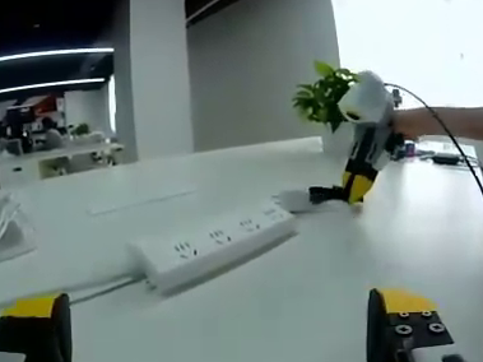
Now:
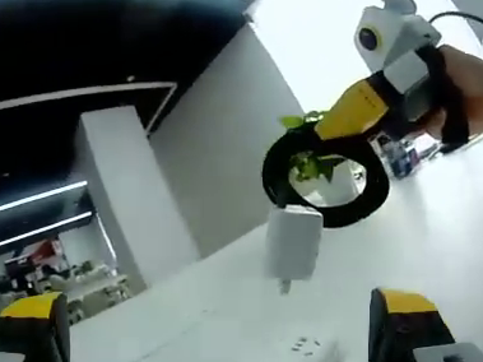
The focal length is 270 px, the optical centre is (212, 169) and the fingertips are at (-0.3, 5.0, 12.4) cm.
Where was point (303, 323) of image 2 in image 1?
[258, 211]
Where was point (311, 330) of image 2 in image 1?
[258, 217]
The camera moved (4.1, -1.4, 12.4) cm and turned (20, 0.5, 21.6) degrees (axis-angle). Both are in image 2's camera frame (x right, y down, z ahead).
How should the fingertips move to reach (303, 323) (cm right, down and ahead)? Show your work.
In image 1: (258, 211)
Lens distortion: too large to triangulate
Depth by eye ≈ 27.5 cm
Right of the camera ≈ 11.1 cm
Down from the camera ≈ 18.5 cm
Offset = (right, down, depth) - fingertips = (11.1, 18.5, 27.5) - (-0.3, 5.0, 12.4) = (11.4, 13.5, 15.1) cm
Would the fingertips close on that exact spot? no
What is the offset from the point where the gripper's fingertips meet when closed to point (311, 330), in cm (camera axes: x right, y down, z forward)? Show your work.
In image 1: (258, 217)
Lens distortion: too large to triangulate
Depth by eye ≈ 20.1 cm
Right of the camera ≈ 9.0 cm
Down from the camera ≈ 14.6 cm
Offset = (right, down, depth) - fingertips = (9.0, 14.6, 20.1) - (-0.3, 5.0, 12.4) = (9.3, 9.6, 7.7) cm
Would the fingertips close on that exact spot? no
